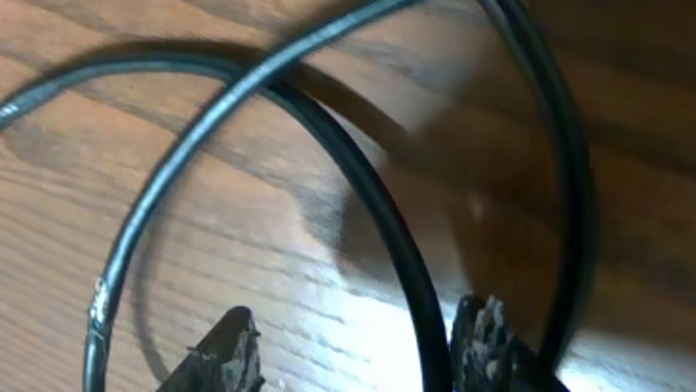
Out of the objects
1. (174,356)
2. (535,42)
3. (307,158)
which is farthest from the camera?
(174,356)

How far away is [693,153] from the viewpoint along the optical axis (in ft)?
0.28

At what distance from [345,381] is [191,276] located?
0.127 ft

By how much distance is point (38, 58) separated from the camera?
0.437 feet

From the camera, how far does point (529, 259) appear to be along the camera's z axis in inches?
3.91

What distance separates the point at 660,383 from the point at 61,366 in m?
0.14

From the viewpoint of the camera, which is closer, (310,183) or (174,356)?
(310,183)

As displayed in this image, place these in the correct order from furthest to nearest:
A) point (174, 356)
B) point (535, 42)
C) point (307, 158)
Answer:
1. point (174, 356)
2. point (307, 158)
3. point (535, 42)

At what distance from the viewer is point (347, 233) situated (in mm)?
112

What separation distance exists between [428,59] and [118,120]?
6.9 centimetres

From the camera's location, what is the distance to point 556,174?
0.09 m

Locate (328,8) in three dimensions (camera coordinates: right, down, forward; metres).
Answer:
(-0.003, -0.032, 0.102)

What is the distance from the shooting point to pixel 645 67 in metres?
0.08

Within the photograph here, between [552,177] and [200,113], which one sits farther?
[200,113]

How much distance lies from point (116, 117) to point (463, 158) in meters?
0.07

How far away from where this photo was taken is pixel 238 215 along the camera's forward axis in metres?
0.12

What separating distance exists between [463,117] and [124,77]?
7.1 centimetres

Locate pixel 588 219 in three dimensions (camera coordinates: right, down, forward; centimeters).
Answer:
(3.5, 0.3, 9.2)

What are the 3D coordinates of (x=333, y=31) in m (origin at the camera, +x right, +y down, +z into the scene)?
(-0.002, -0.027, 0.100)

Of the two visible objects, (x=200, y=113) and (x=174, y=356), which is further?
(x=174, y=356)

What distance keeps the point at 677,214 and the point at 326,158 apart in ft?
0.18

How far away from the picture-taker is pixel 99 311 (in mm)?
140

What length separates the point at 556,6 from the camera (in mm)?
87
